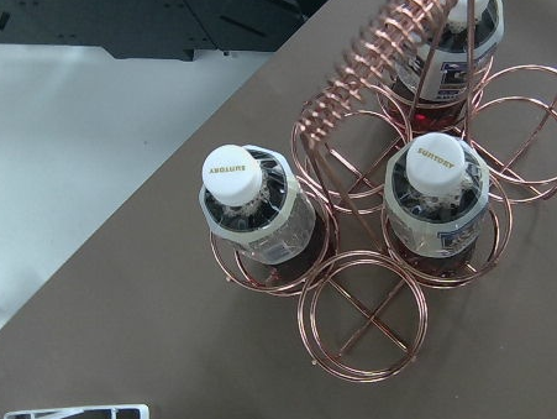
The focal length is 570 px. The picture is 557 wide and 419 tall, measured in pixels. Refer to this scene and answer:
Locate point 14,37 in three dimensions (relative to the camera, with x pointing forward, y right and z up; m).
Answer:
(0.680, -0.302, 0.197)

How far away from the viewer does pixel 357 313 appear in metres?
0.49

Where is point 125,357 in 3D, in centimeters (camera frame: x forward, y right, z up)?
(52.5, -13.6, -13.2)

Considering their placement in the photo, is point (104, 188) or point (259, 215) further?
point (104, 188)

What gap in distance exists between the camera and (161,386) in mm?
514

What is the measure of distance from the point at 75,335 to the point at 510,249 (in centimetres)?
39.4

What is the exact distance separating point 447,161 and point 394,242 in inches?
4.80

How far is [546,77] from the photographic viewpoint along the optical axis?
49.6cm

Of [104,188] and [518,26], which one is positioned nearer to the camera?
[518,26]

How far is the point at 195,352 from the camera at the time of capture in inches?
20.19

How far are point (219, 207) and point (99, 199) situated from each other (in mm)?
387

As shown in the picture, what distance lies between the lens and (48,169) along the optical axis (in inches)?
27.07

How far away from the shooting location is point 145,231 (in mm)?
544

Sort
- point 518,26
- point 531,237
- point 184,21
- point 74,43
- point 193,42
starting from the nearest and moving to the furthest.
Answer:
point 531,237 → point 518,26 → point 184,21 → point 193,42 → point 74,43

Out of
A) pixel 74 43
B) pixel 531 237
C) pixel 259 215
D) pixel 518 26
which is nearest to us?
pixel 259 215

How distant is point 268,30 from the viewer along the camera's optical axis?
58.1 cm

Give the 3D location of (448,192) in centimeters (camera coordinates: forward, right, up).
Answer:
(29.0, 8.8, 0.9)

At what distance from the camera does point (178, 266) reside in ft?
1.74

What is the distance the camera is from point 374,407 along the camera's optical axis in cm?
47.3

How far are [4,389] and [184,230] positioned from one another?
0.22 metres

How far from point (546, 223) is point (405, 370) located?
0.565 ft

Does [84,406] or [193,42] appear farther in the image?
[193,42]

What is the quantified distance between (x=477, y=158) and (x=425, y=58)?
0.08 m
